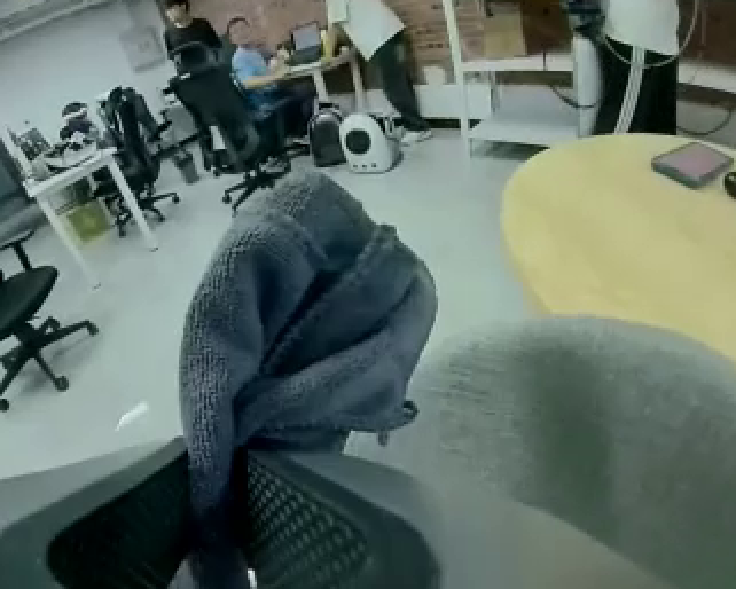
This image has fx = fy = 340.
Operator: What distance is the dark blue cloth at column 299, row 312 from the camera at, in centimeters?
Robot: 10.4
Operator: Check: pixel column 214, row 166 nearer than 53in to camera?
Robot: no
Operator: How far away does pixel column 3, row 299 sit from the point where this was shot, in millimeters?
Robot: 994
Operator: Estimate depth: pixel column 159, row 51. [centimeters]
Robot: 407.2
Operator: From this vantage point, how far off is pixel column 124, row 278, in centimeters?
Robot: 184.0
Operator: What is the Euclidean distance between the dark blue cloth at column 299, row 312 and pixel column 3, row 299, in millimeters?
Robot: 1821
